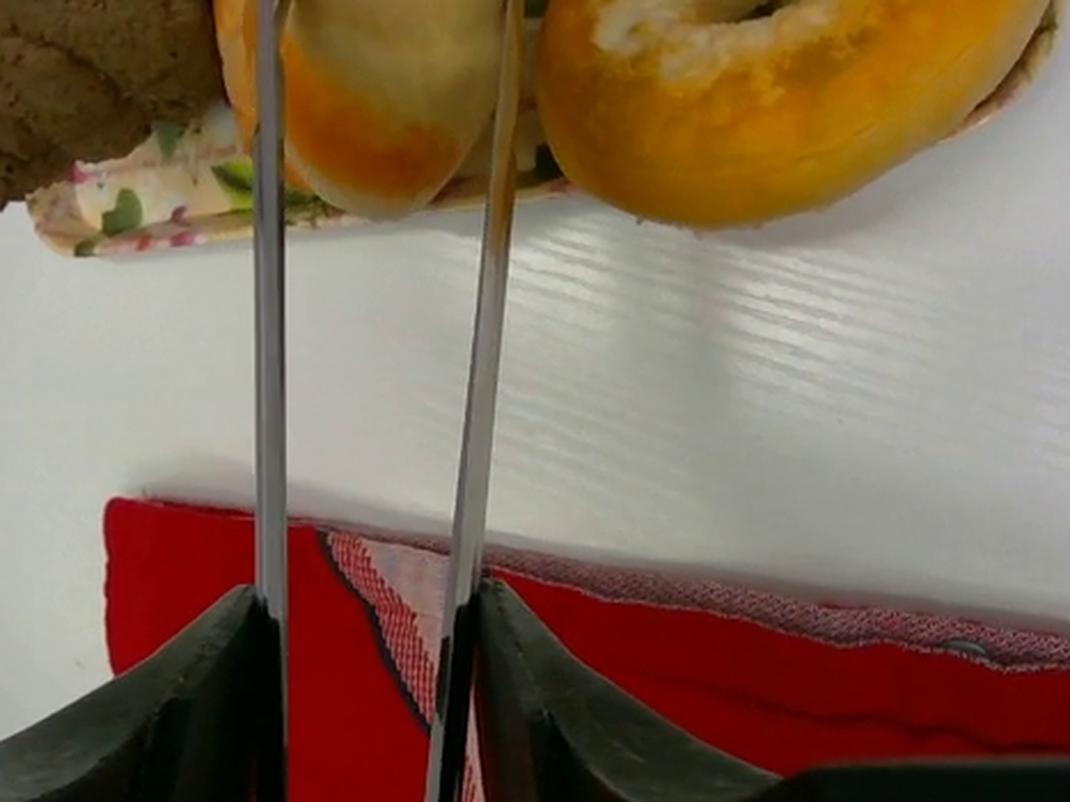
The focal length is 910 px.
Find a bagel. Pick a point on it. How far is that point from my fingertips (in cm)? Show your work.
Where the fingertips would meet: at (371, 598), depth ~ 14.9 cm
Bagel: at (702, 113), depth ~ 16.8 cm
Forward = object depth - fingertip depth = 16.8 - 14.9 = 1.9 cm
Right of the fingertips ~ 6.1 cm
Down from the fingertips ~ -8.8 cm
Straight-line distance = sqrt(forward**2 + right**2 + down**2) = sqrt(1.9**2 + 6.1**2 + (-8.8)**2) = 10.9 cm
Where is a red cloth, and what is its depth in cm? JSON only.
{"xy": [793, 686], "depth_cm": 20.7}
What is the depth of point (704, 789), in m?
0.065
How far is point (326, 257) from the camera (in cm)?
27.1
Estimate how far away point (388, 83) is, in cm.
17.1
